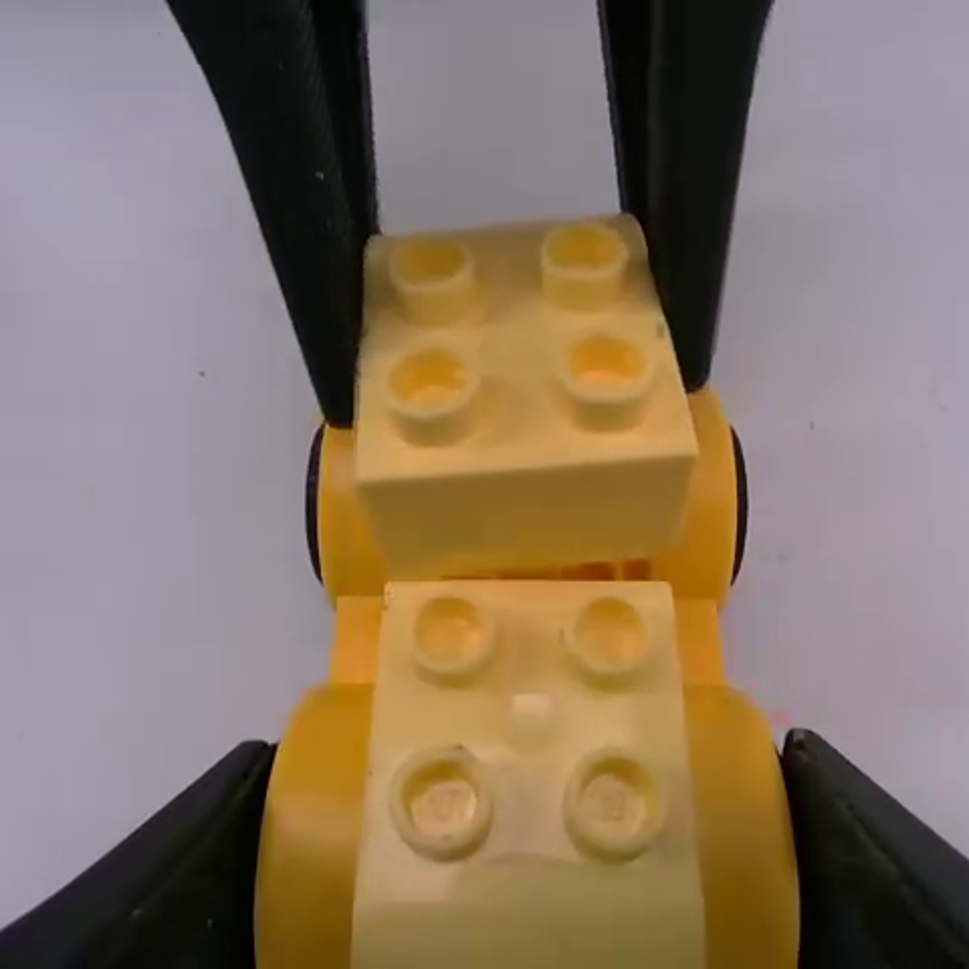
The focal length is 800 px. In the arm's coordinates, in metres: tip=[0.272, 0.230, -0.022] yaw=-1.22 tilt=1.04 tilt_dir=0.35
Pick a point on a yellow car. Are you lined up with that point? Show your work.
Yellow car: pixel (533, 909)
Where the gripper would land, going straight down: (523, 783)
Error right in the picture ~ 0.001 m
Error up in the picture ~ -0.015 m
Picture right, in the arm's axes = (cos(yaw), sin(yaw)) = (cos(-1.22), sin(-1.22)) = (0.344, -0.939)
Picture up, in the arm's axes = (-sin(yaw), cos(yaw)) = (0.939, 0.344)
Move = error right * picture right + error up * picture up = 0.001 * (0.344, -0.939) + (-0.015) * (0.939, 0.344) = (-0.014, -0.006) m
New position = tip + move = (0.272, 0.230) + (-0.014, -0.006) = (0.258, 0.224) m
Distance to move = sqrt((-0.014)**2 + (-0.006)**2) = 0.015 m
Lined up (within 0.02 m)? 0.015 < 0.02, so yes
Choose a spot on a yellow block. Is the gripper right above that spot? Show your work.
Yellow block: pixel (525, 487)
Where the gripper would land, going straight down: (523, 783)
Error right in the picture ~ 0.000 m
Error up in the picture ~ 0.020 m
Picture right, in the arm's axes = (cos(yaw), sin(yaw)) = (cos(-1.22), sin(-1.22)) = (0.344, -0.939)
Picture up, in the arm's axes = (-sin(yaw), cos(yaw)) = (0.939, 0.344)
Move = error right * picture right + error up * picture up = 0.000 * (0.344, -0.939) + 0.020 * (0.939, 0.344) = (0.019, 0.007) m
New position = tip + move = (0.272, 0.230) + (0.019, 0.007) = (0.291, 0.237) m
Distance to move = sqrt(0.019**2 + 0.007**2) = 0.02025 m
Lined up (within 0.02 m)? 0.02025 >= 0.02, so no
